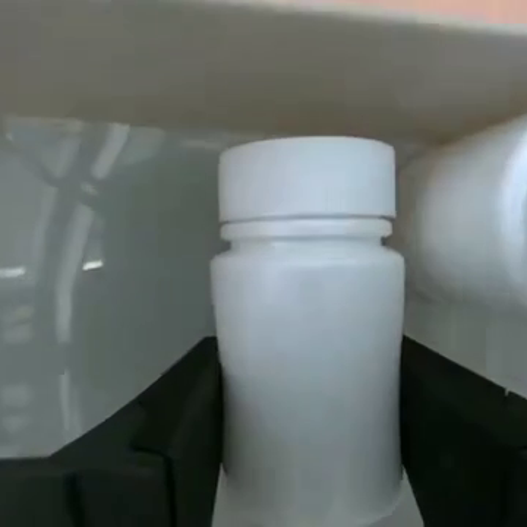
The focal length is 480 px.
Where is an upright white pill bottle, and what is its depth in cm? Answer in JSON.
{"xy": [306, 337], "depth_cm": 8.1}
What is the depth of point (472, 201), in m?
0.084
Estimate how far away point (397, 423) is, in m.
0.090
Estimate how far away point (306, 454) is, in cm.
8.2
